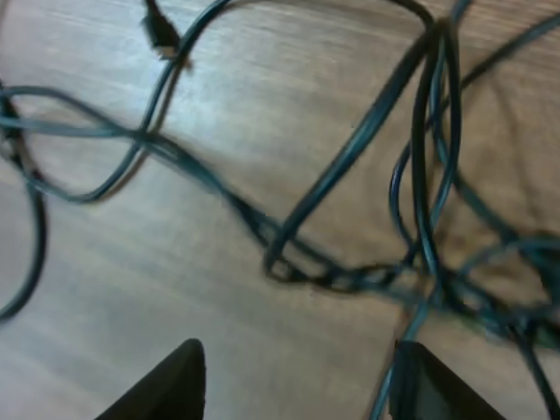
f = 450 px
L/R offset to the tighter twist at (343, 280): Right: 0.015 meters
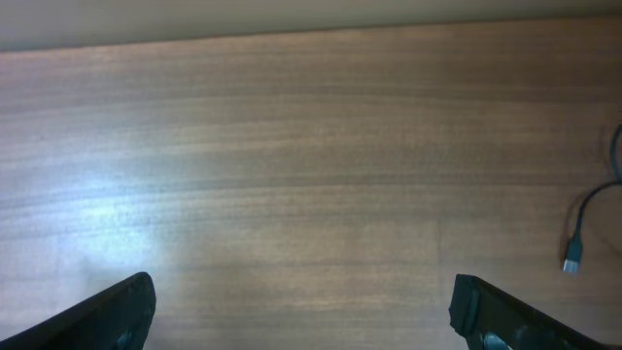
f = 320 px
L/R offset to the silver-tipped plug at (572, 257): Right: 0.319 meters
